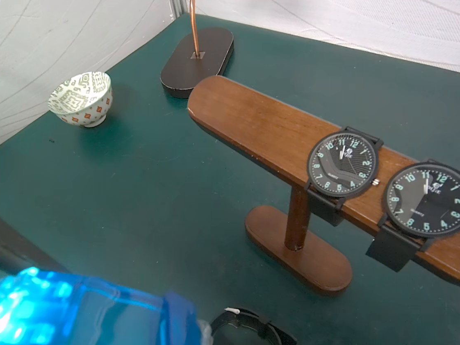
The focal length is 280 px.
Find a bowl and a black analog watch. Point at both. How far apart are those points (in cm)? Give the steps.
Bowl: pixel (85, 112), depth ≈ 46.9 cm
Black analog watch: pixel (345, 157), depth ≈ 17.1 cm
Gap in the image plane ≈ 30.5 cm
Depth gap = 46.9 − 17.1 = 29.8 cm
Total distance = √(gap in the image plane² + depth gap²) = √(30.5² + 29.8²) = 42.6 cm
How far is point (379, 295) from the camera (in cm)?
27.6
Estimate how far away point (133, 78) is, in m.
0.611
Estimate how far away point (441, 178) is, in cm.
15.0
